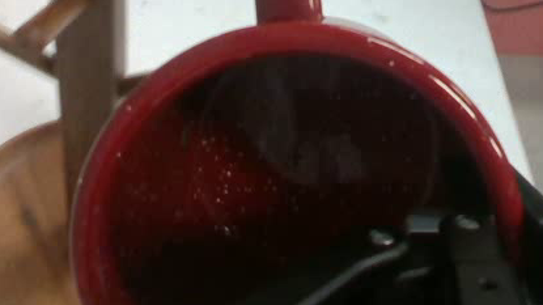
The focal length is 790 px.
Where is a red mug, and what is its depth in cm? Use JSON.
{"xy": [296, 130], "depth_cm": 19.9}
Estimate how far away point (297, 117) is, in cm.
19.8
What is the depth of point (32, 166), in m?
0.444
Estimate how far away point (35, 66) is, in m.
0.329
